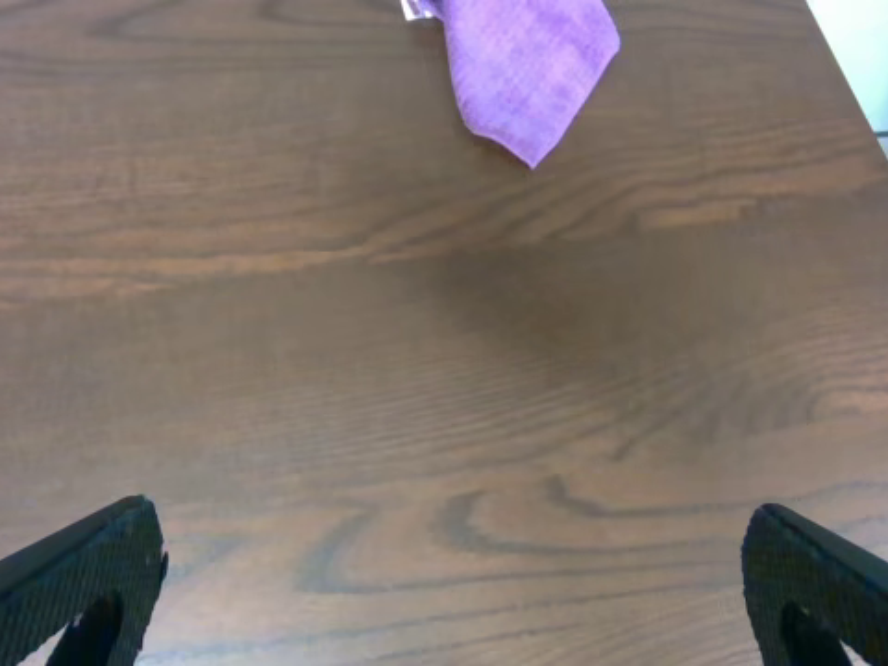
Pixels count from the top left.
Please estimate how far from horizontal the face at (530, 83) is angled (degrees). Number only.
6
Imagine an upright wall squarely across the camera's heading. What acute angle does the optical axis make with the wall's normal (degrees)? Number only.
69
